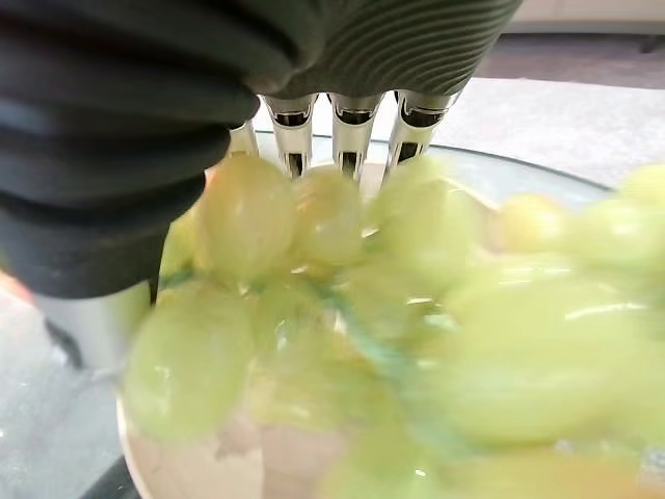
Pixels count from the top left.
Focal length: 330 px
Prompt: Looking at this photo, what's the depth of the spot at pixel (572, 313) (millimetres)? Answer in JSON.
Response: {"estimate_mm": 74}

Prompt: Measured from the camera, is the spot at pixel (432, 360) farther than the spot at pixel (169, 377)? Answer in JSON.
Response: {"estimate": true}

Prompt: How far off is the spot at pixel (643, 175) from whoever took this picture (millimetres)? Answer in JSON.
Response: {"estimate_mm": 112}

Prompt: Report the depth value at the spot at pixel (171, 400). (in millimetres) Answer in JSON.
Response: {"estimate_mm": 64}

